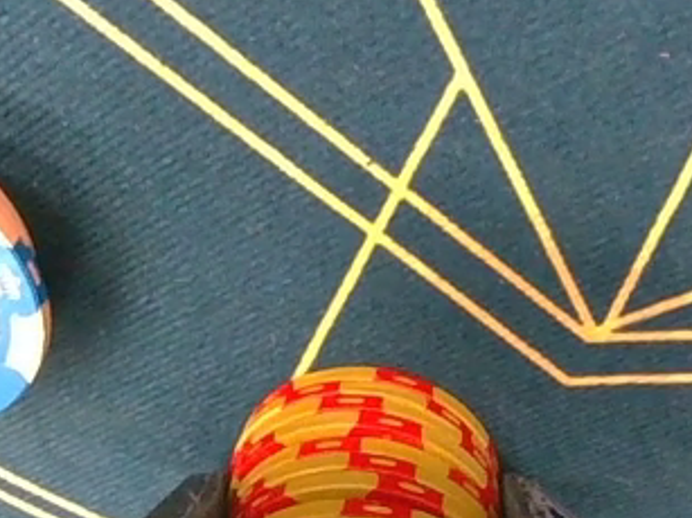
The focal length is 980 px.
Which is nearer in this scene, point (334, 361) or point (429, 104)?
point (429, 104)

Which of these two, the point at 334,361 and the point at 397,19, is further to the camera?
the point at 334,361

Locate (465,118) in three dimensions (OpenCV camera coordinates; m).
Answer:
(0.014, -0.017, 0.120)

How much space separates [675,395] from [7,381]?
9.1cm

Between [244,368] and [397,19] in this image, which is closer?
[397,19]

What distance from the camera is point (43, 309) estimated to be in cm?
12.3

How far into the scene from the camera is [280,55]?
0.119m

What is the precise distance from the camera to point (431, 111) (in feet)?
0.394

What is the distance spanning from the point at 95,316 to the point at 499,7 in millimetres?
70

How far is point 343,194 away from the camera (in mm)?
127

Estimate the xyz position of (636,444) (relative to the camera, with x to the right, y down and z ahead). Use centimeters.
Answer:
(4.3, 2.7, 14.0)

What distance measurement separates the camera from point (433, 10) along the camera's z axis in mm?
114

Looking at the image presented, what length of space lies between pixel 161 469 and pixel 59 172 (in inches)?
2.02

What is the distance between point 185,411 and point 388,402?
34 millimetres

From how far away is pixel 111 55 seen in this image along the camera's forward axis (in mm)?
122

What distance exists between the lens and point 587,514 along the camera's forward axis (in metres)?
0.147

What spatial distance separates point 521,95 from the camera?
11.7 cm

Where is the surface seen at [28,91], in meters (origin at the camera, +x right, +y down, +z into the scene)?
(-0.039, -0.021, 0.126)

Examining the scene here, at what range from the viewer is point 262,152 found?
12.6cm

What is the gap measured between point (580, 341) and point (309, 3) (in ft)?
0.185

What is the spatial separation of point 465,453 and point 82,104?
0.067m
